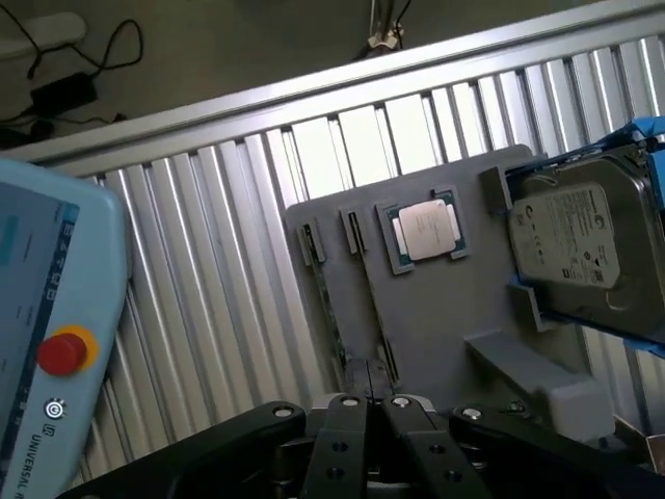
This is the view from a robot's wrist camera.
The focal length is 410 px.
**Question:** So how far away from us is the ram at pixel (333, 312) in this picture? Use m. A rough figure will do.
**Answer:** 0.34 metres

**Question:** distance camera the teach pendant at pixel (53, 343)
Use m. A rough figure will do.
**Answer:** 0.29 metres

**Question:** What's the distance from my viewpoint to the bare processor? Use m. A rough figure will do.
**Answer:** 0.32 metres

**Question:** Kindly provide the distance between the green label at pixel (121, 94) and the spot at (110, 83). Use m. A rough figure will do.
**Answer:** not visible

